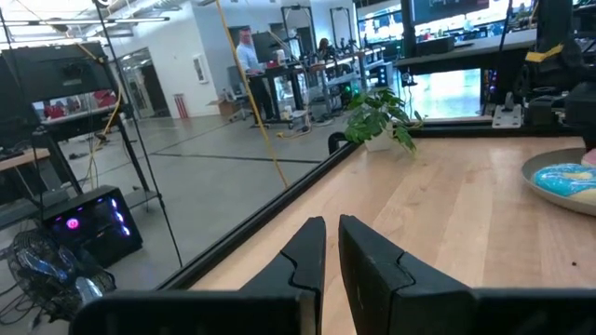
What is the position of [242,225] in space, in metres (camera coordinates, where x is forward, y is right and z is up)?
(0.455, -0.087, -0.083)

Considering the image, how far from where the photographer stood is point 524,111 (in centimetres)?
60.1

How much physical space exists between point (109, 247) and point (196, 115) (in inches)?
151.74

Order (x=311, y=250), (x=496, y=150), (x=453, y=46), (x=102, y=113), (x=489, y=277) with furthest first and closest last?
(x=102, y=113), (x=453, y=46), (x=496, y=150), (x=489, y=277), (x=311, y=250)

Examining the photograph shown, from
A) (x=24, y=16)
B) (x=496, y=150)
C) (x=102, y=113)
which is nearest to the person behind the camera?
(x=496, y=150)

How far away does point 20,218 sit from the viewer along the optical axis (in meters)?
1.534

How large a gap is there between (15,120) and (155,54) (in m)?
3.532

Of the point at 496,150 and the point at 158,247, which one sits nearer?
the point at 496,150

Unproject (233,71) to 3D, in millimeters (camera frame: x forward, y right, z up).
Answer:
(5108, -1140, 1687)

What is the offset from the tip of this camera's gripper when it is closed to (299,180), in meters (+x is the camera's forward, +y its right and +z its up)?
(0.463, -0.012, 0.001)

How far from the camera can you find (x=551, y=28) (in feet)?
1.720

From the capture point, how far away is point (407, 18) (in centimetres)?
108.7

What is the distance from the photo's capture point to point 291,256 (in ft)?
0.240

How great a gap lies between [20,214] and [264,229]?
176.6 centimetres

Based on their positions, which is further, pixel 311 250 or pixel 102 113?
pixel 102 113

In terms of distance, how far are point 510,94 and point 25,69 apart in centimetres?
223.6

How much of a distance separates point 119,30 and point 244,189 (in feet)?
12.191

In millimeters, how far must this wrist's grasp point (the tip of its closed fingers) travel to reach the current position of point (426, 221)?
336

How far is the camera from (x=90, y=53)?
190.5cm

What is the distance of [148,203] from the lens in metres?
2.531

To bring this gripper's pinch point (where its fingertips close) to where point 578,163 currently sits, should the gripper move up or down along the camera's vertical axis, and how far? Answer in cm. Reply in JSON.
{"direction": "up", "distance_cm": 3.0}

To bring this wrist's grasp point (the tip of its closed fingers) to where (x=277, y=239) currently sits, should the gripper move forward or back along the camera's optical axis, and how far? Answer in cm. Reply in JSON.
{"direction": "forward", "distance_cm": 32.6}

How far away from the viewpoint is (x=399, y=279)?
6.1 cm

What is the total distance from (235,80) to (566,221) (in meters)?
5.259

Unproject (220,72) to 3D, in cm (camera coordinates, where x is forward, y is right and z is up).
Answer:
(498.1, -132.8, 163.0)

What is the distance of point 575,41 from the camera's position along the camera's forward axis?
0.513m

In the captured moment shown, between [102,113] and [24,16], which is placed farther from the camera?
[24,16]
